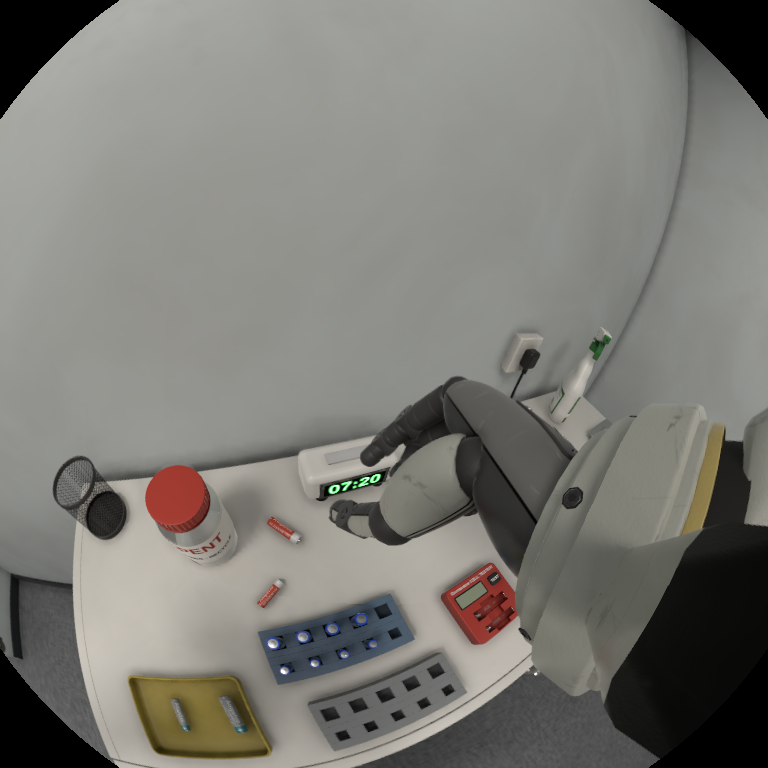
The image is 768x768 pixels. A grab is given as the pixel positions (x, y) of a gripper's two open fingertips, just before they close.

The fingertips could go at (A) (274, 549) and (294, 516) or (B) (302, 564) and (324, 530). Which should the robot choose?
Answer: A

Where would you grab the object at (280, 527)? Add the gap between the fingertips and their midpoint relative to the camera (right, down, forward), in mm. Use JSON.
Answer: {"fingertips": [[276, 541], [291, 522]], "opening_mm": 35, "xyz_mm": [-133, 198, 323]}

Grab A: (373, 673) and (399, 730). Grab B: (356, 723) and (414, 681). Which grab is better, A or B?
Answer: A

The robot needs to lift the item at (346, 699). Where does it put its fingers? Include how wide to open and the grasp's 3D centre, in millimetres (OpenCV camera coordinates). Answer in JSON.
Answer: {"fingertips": [[371, 673], [405, 729]], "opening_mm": 90, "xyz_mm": [5, 352, 164]}

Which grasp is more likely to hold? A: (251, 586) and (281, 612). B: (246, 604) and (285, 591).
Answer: A

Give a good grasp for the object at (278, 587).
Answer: [[255, 581], [286, 609]]

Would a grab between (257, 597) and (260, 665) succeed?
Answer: No

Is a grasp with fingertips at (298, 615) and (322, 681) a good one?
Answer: Yes

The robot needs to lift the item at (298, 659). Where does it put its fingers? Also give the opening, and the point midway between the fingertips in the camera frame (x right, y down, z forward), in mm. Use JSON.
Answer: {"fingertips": [[322, 608], [352, 672]], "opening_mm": 90, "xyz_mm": [-54, 293, 222]}

